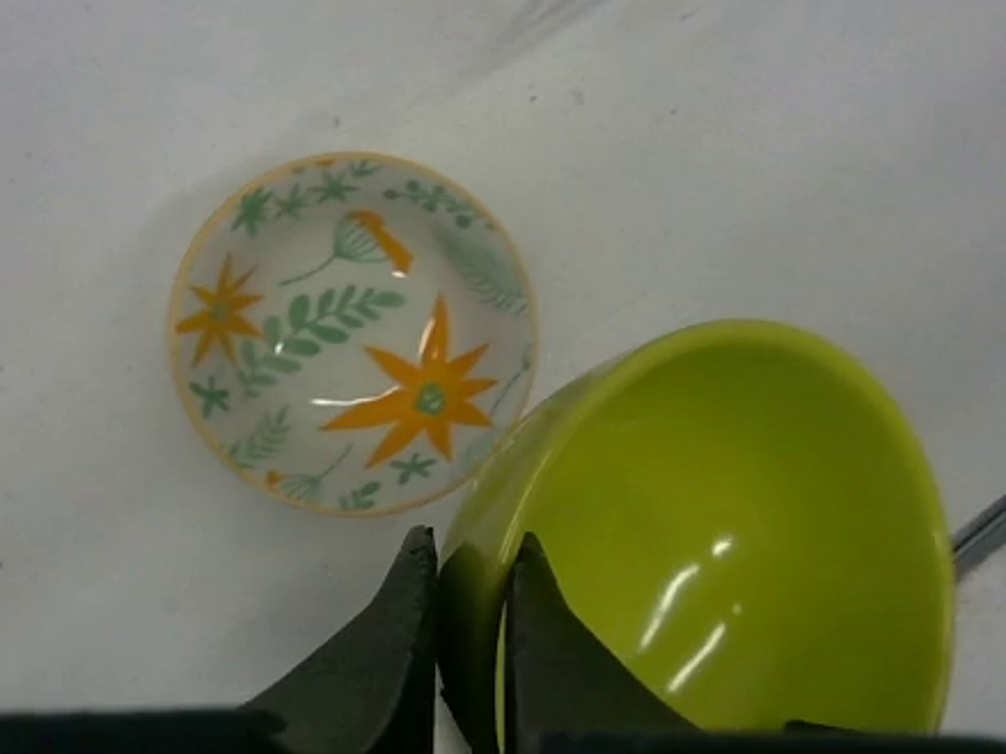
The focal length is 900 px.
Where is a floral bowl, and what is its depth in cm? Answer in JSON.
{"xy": [356, 315], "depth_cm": 33.9}
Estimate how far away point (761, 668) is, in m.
0.194
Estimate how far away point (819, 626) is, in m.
0.190
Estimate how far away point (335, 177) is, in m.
0.293
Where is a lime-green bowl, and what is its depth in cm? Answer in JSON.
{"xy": [727, 493], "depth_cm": 19.2}
